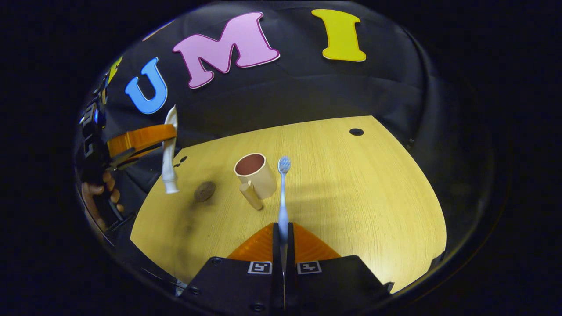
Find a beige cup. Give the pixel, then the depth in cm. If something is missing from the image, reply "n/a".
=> x=254, y=173, 28 cm
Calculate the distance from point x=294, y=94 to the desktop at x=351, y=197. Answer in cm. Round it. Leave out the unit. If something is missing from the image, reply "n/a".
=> 44
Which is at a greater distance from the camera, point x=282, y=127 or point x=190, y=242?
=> point x=282, y=127
